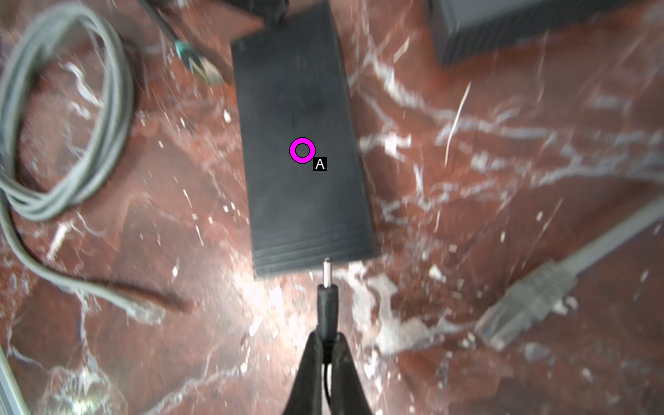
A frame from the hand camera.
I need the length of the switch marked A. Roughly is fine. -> 14 cm
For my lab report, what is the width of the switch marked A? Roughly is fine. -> 7 cm
